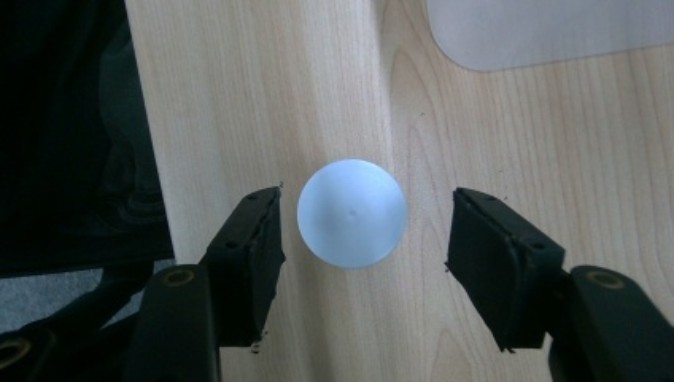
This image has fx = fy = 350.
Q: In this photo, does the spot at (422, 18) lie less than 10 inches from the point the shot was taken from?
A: Yes.
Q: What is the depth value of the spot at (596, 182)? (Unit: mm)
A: 180
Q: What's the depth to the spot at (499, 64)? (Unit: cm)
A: 17.7
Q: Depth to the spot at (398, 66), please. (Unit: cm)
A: 17.7
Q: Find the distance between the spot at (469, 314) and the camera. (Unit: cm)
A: 18.3
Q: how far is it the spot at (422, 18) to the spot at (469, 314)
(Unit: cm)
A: 15.6
